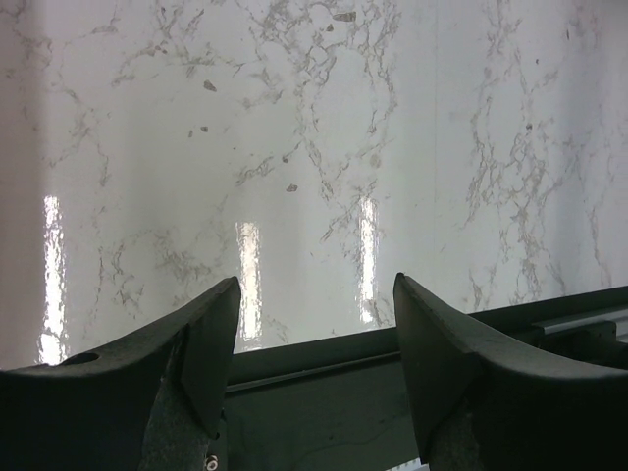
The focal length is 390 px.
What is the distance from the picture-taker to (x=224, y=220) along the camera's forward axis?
31.0 cm

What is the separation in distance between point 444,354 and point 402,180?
320mm

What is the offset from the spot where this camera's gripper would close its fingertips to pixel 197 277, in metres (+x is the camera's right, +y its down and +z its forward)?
(-0.094, 0.013, 0.154)

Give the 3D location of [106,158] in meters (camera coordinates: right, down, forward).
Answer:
(-0.150, -0.055, 0.268)

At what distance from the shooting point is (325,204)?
0.353 meters

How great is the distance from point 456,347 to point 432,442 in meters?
0.036

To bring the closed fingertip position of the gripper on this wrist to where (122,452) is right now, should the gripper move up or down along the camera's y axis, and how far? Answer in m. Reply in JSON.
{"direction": "down", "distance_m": 0.018}

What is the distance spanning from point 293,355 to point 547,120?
440 millimetres

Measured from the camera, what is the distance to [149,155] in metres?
0.281

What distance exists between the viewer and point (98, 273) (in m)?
0.270

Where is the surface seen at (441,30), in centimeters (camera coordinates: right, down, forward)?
(12.9, -21.9, 40.5)

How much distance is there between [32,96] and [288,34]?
196mm

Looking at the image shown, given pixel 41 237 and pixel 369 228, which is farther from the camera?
pixel 369 228

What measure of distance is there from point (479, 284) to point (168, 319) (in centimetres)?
42.6

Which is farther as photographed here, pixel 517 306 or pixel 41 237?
pixel 517 306

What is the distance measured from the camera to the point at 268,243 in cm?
32.9

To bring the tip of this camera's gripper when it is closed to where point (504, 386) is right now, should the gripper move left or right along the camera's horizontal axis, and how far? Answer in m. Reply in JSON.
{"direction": "right", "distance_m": 0.031}

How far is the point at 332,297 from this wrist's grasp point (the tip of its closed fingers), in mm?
217

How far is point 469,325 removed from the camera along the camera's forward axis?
0.309 feet

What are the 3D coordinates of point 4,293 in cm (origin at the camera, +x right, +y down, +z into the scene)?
(-20.4, 3.7, 24.6)

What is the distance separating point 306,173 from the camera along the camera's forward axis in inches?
13.44

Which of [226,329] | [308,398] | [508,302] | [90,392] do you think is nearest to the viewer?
[90,392]

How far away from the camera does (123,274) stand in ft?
0.912

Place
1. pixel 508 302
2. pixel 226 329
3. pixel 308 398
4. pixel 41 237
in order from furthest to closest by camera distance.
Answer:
pixel 508 302 → pixel 308 398 → pixel 41 237 → pixel 226 329

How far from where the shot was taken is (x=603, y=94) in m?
0.559

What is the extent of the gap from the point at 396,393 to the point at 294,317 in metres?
0.149

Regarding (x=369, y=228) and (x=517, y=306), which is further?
(x=517, y=306)
